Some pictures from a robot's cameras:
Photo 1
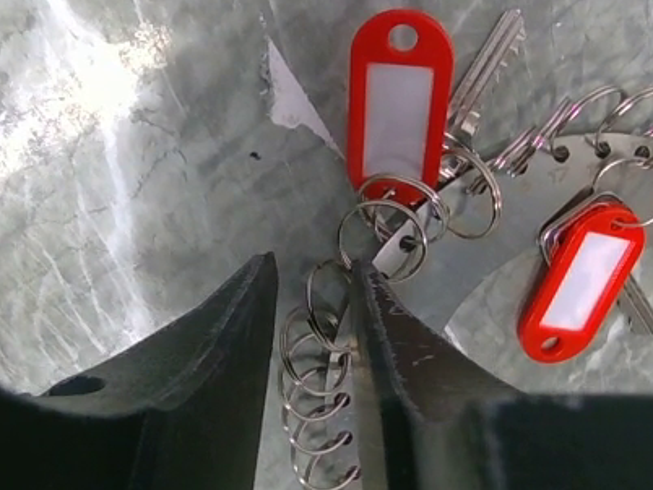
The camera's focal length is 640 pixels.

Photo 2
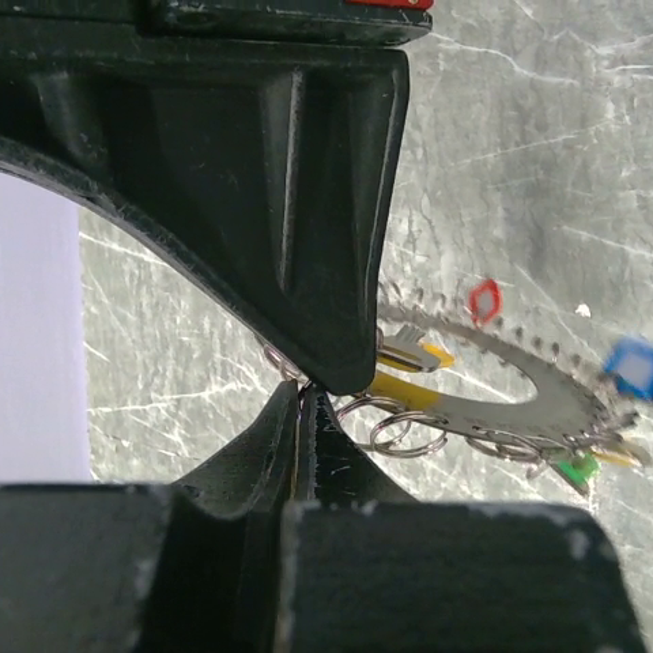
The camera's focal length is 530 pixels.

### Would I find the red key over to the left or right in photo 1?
right

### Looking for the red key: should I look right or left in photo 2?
right

